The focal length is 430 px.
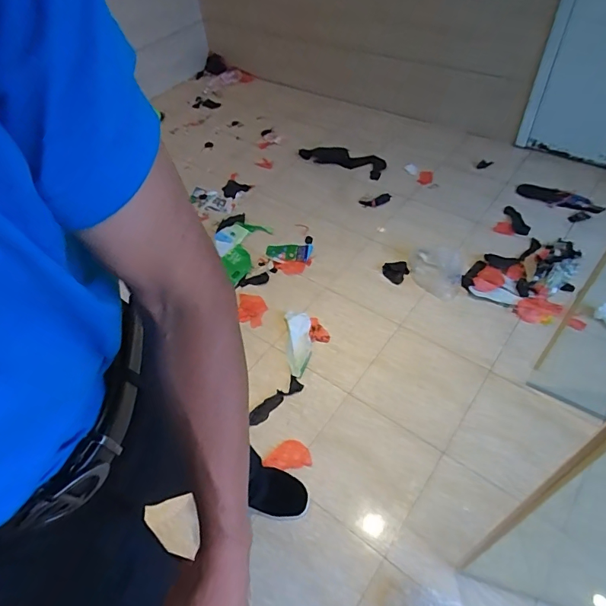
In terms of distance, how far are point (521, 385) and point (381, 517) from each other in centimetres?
50.4

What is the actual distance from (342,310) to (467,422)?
0.504m

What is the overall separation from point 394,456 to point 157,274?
98.0cm

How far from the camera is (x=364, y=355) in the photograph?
1294 mm

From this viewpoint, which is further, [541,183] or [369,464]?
[541,183]

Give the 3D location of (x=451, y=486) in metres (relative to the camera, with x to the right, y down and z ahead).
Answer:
(0.356, 0.438, 1.022)

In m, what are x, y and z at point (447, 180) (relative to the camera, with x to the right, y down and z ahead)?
(0.544, -0.461, 1.612)

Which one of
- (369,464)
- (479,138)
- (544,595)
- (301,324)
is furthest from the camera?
(479,138)

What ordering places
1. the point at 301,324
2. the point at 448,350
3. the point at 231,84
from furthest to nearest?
1. the point at 231,84
2. the point at 301,324
3. the point at 448,350

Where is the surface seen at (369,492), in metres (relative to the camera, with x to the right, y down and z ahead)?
(0.164, 0.467, 1.051)

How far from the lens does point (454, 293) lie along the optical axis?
4.397 feet

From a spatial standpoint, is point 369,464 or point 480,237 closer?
point 369,464

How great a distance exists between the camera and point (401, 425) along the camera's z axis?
1140 mm

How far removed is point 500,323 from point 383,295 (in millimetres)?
361

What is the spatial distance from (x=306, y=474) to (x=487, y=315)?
2.291 feet

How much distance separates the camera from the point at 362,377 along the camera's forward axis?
4.087ft

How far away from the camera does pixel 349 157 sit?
1764mm

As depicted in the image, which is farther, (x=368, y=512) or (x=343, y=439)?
(x=343, y=439)

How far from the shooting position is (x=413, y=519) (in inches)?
39.23

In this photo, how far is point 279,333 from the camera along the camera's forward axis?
137.8 centimetres

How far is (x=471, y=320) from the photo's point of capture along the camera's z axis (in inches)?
50.24

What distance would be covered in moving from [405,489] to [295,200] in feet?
3.809

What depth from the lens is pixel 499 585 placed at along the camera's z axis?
885 millimetres
